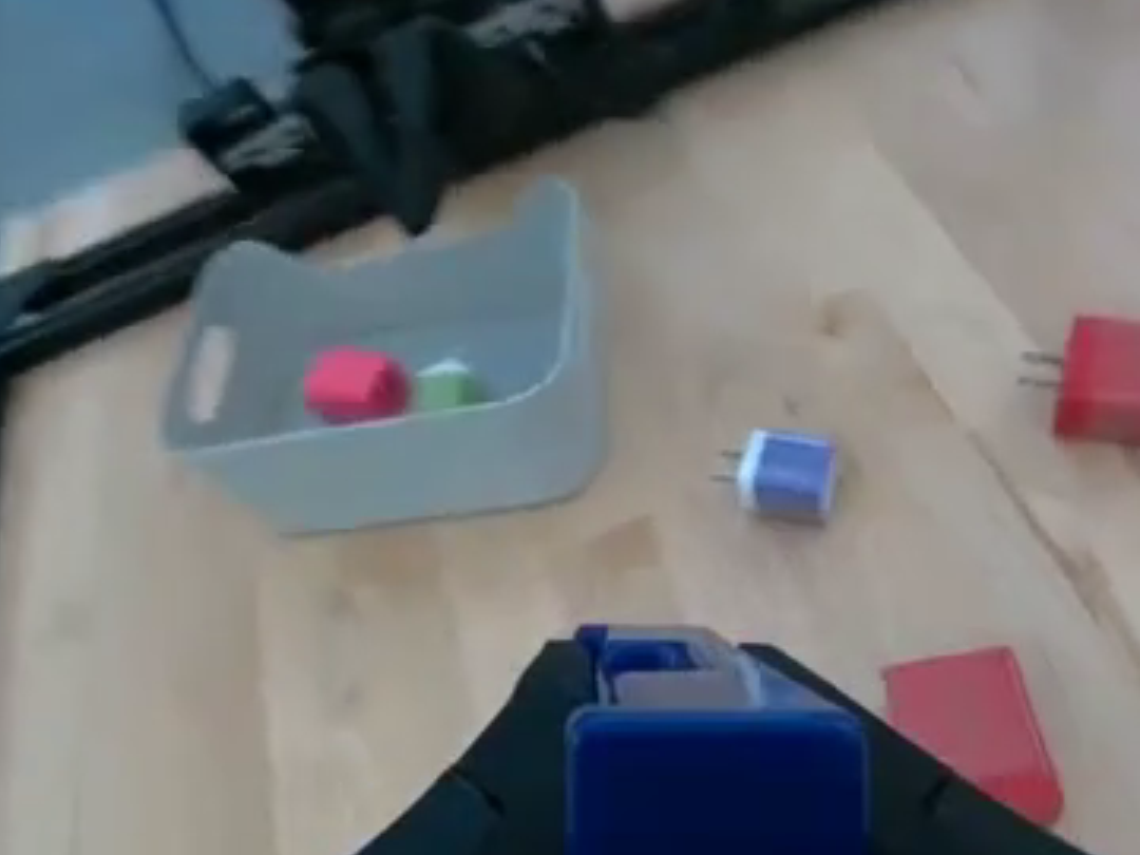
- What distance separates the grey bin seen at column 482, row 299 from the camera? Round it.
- 0.53 meters
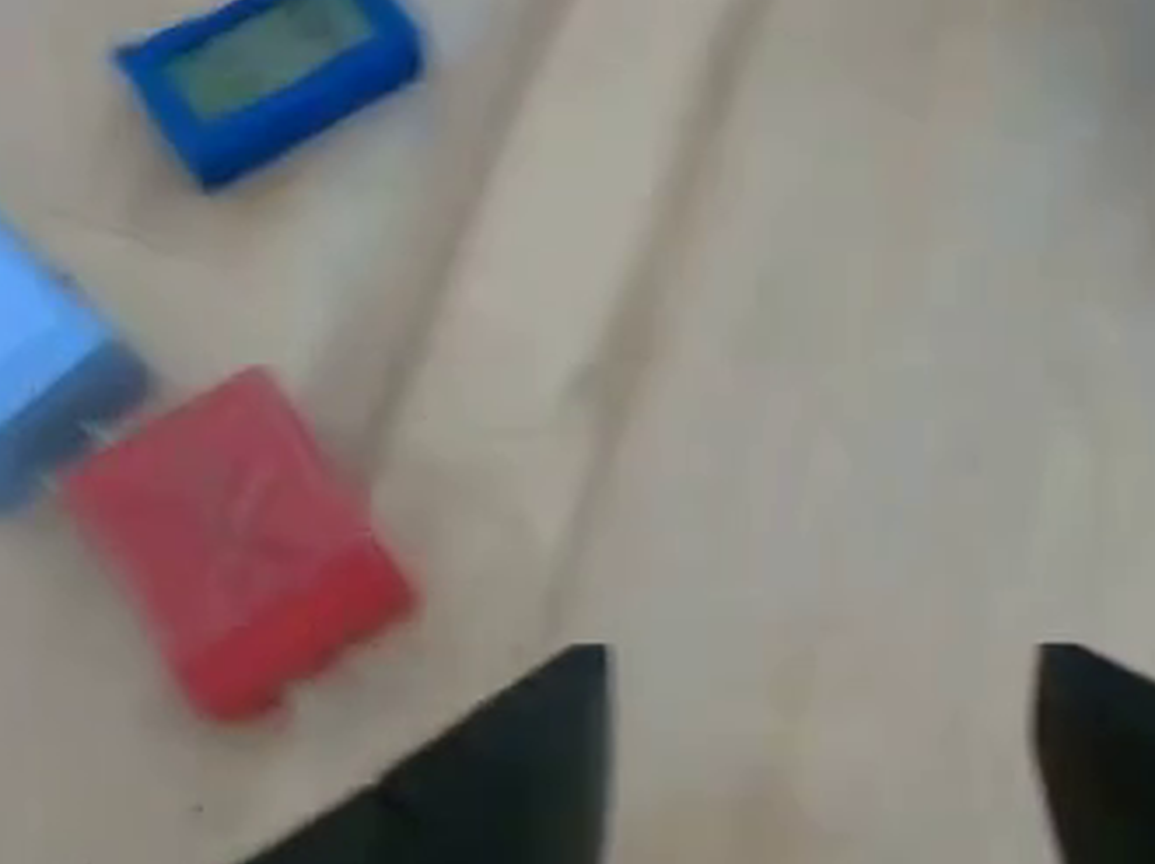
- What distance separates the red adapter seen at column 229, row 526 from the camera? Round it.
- 0.22 meters
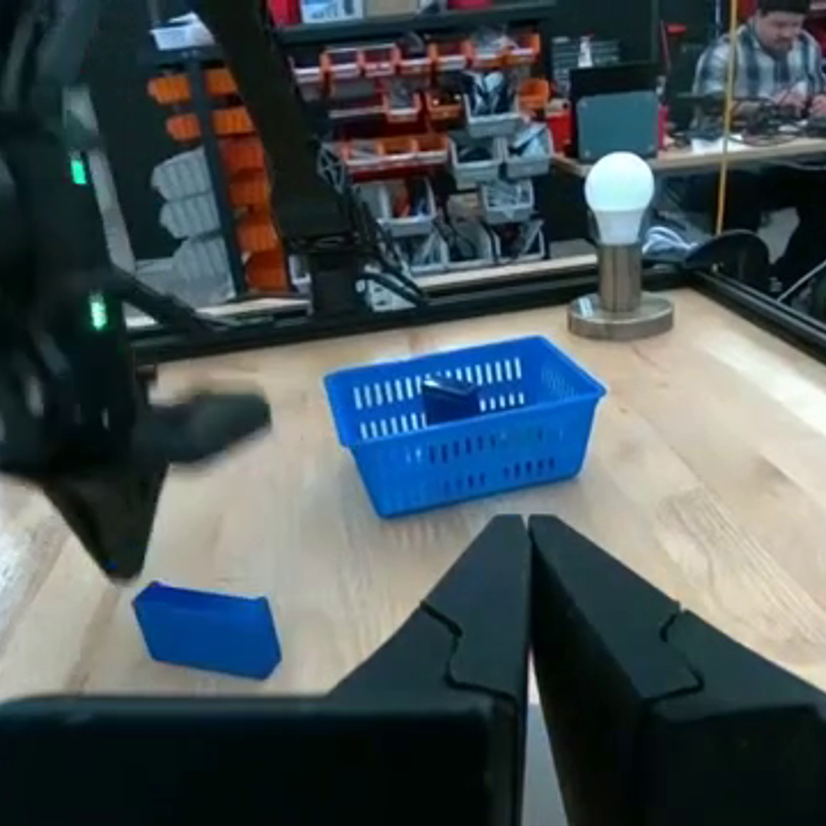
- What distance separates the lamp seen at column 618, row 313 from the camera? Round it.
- 0.68 meters
